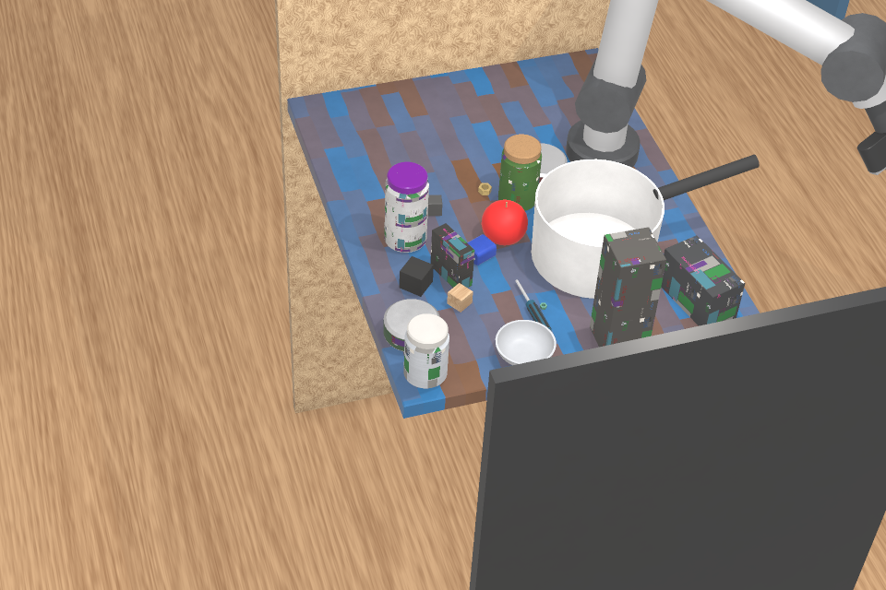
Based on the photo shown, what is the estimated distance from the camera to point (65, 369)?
11.249ft

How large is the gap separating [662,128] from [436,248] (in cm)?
177.8

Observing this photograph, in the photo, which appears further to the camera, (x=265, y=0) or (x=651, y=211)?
(x=265, y=0)

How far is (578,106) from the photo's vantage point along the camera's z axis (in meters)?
2.561

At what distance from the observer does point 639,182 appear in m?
2.486

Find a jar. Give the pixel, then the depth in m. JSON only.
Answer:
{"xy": [520, 171], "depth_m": 2.498}

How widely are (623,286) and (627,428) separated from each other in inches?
16.81

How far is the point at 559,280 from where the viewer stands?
2.438m

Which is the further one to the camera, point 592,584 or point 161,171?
point 161,171

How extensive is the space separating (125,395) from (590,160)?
1.350 m

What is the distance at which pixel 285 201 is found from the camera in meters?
2.927

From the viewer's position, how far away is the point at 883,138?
2.432 m

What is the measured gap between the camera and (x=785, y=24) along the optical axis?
2.354 metres

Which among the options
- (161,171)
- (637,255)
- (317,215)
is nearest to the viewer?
(637,255)

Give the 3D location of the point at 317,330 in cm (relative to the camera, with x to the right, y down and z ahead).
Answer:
(-25.7, 7.2, 320.1)

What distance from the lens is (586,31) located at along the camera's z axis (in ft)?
9.345

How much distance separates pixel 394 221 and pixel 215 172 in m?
1.536

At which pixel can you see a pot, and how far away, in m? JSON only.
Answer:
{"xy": [599, 211], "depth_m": 2.566}

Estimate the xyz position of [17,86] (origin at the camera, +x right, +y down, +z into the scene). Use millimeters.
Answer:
(-1110, -545, 4091)
